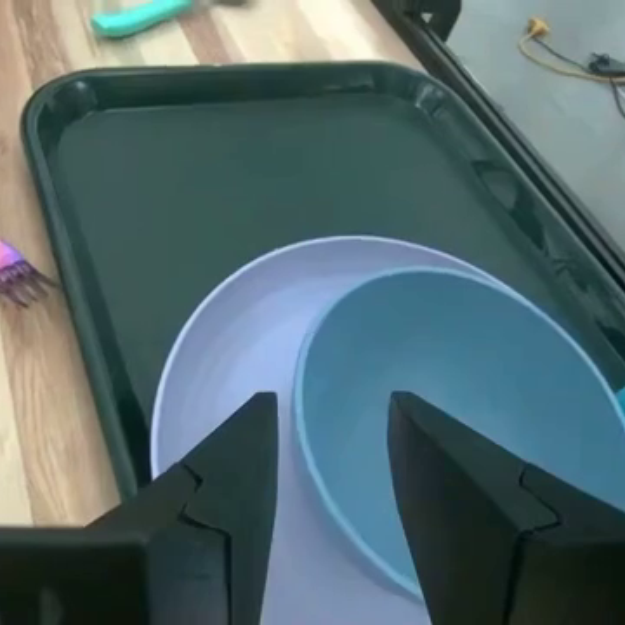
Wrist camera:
The lavender plate at (226, 348) is located 19.2 cm from the end effector's fingertips.
The estimated depth of the blue bowl at (483, 363) from the camera is 29.2 cm.
To center on the blue bowl at (483, 363), the arm must translate right.
